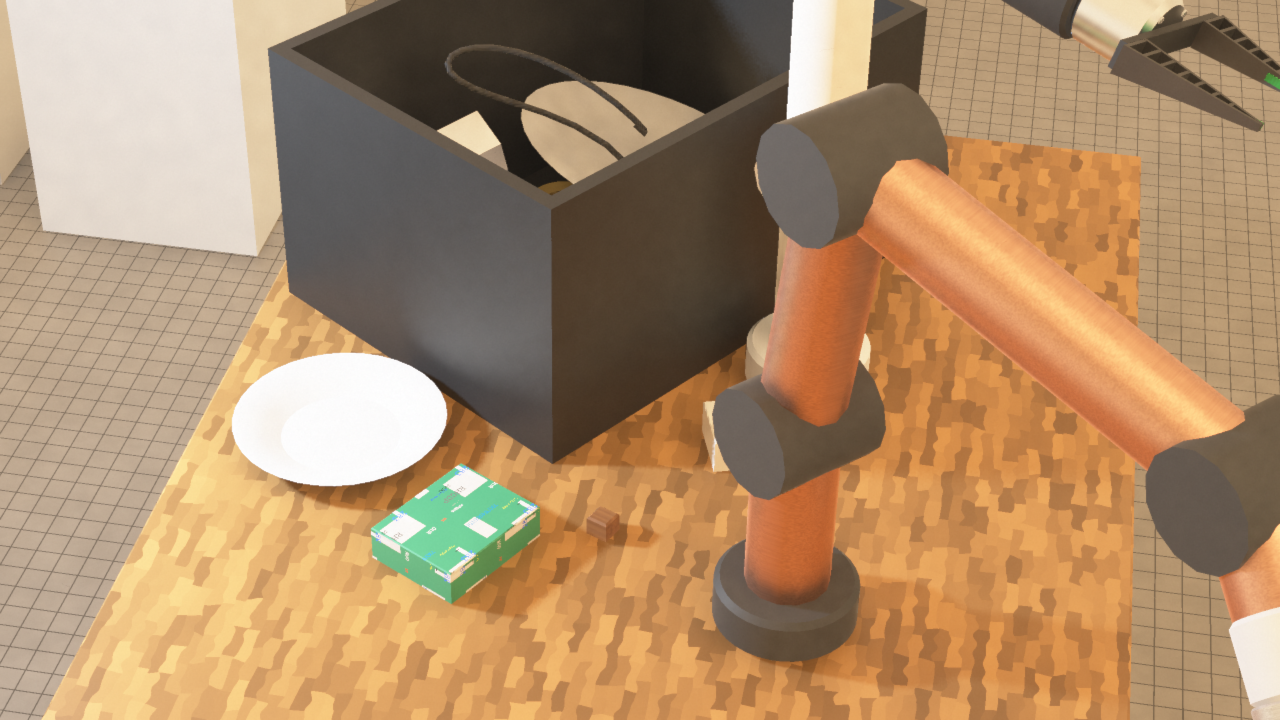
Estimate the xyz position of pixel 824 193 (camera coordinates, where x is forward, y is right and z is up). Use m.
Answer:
(1.299, 0.102, 0.092)

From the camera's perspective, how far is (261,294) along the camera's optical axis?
3076mm

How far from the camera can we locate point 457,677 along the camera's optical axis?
152.8 cm

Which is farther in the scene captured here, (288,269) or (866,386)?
(288,269)

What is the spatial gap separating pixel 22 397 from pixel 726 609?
1.583 m

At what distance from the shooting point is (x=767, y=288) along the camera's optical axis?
1.811 metres

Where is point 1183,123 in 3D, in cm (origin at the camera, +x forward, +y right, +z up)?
(346.1, 79.8, 34.7)

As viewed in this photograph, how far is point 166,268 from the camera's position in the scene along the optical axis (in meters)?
3.119

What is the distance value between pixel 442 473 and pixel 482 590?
0.128 m

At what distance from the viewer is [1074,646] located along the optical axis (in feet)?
5.124

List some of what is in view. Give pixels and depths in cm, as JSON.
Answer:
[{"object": "plate", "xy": [339, 419], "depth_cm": 173.3}, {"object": "block", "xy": [603, 523], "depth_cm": 162.7}]

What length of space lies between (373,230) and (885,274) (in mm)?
428

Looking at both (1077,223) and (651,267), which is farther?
(1077,223)

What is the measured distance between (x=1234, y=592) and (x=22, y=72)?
7.075ft

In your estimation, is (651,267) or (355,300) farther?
(355,300)

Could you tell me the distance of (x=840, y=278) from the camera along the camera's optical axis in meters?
1.360

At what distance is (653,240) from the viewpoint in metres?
1.672

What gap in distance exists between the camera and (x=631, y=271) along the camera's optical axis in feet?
5.476
